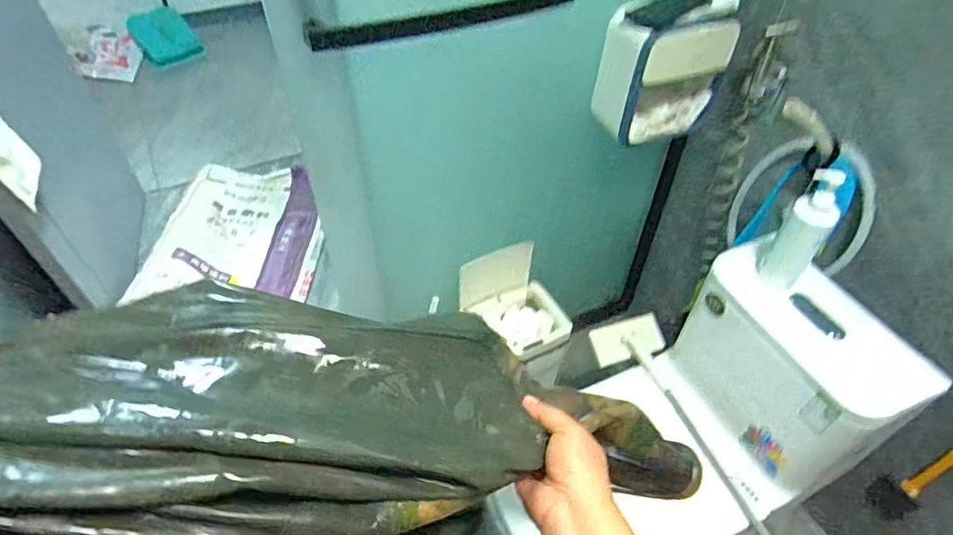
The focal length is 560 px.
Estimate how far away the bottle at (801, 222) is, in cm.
92.1
